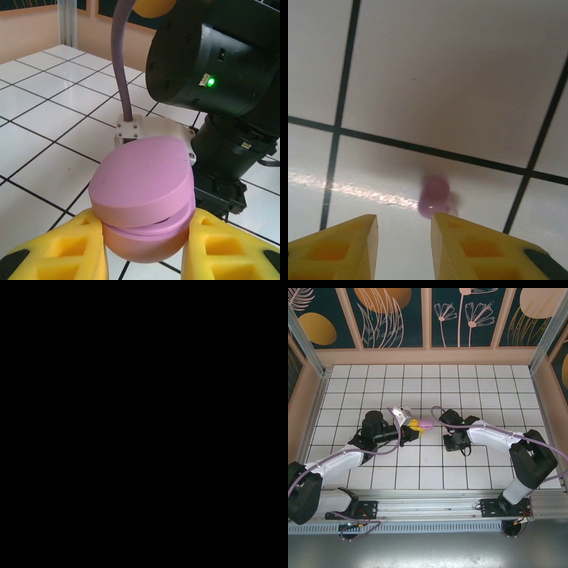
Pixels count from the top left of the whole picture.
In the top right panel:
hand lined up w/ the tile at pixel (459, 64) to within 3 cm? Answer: Nope.
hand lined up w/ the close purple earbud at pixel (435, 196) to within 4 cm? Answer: Yep.
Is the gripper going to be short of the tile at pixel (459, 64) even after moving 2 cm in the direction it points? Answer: Yep.
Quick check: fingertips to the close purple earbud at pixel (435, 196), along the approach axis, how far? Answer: The close purple earbud at pixel (435, 196): 2.8 cm.
